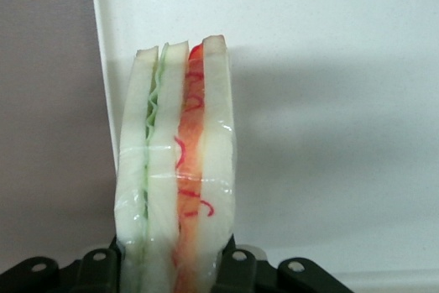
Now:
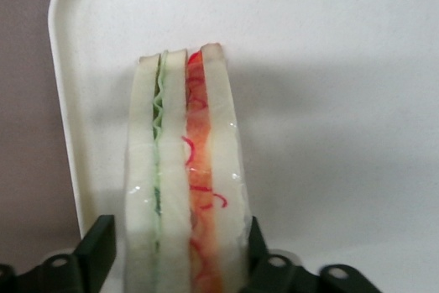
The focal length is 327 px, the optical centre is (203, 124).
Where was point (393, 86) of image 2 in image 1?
[399, 47]
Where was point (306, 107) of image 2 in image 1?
[319, 67]
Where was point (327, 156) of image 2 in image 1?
[338, 112]
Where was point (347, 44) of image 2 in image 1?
[357, 9]
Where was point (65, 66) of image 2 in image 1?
[106, 31]
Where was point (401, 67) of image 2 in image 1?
[407, 29]
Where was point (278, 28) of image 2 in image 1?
out of view
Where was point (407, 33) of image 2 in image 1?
out of view
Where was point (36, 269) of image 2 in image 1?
on the gripper
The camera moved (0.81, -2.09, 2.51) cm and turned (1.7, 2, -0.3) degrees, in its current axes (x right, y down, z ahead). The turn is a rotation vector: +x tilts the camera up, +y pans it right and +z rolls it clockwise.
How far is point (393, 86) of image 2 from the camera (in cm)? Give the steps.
Same point in image 1: (399, 47)
Lens distortion: small
With the camera's turn undone = (399, 47) rotated by (-1.7, -2, 0.3) degrees = (383, 60)
Disparity in y = 60 - 86 = -26 px
Pixels from centre = 60 - 124 = -64 px
Depth = (focal length * move down - pixels from centre * move ahead) / disparity = (327 * (-2.09) - (-64) * 2.51) / (-26) = (-683.43 - (-160.64)) / (-26) = -522.79 / (-26) = 20.1 cm
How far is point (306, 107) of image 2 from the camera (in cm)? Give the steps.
Same point in image 1: (319, 67)
Lens distortion: small
With the camera's turn undone = (319, 67) rotated by (-1.7, -2, 0.3) degrees = (306, 78)
Disparity in y = 78 - 107 = -29 px
Pixels from centre = 78 - 124 = -46 px
Depth = (focal length * move down - pixels from centre * move ahead) / disparity = (327 * (-2.09) - (-46) * 2.51) / (-29) = (-683.43 - (-115.46)) / (-29) = -567.97 / (-29) = 19.6 cm
